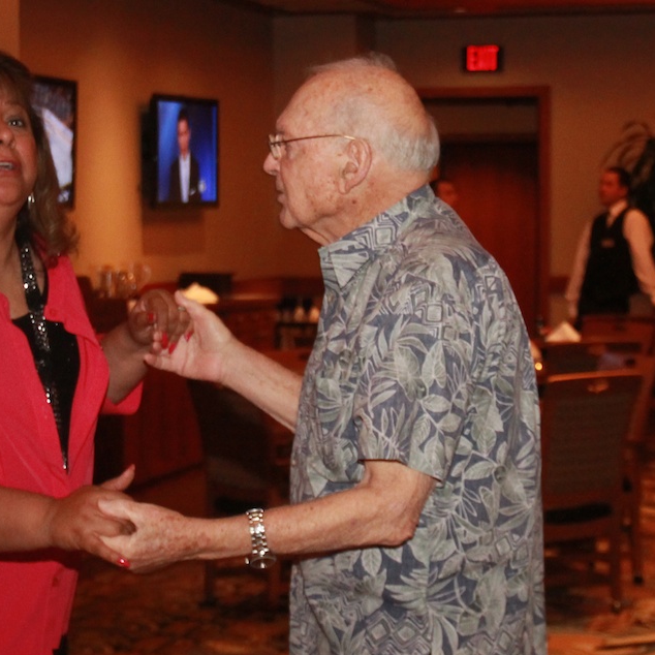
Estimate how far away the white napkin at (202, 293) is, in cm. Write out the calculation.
Opposite edges: (186, 288), (217, 303)
True size ~ 23.3 cm
Apparent size = sqrt((217 - 186)**2 + (303 - 288)**2) = 34 px
Focal length ~ 1470 px
Distance = focal length * true size / apparent size = 1470 * 23.3 / 34 = 1007.4 cm
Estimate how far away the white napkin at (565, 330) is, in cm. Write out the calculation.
Opposite edges: (545, 336), (580, 335)
True size ~ 20.2 cm
Apparent size = sqrt((580 - 545)**2 + (336 - 335)**2) = 35 px
Distance = focal length * true size / apparent size = 1470 * 20.2 / 35 = 848.4 cm
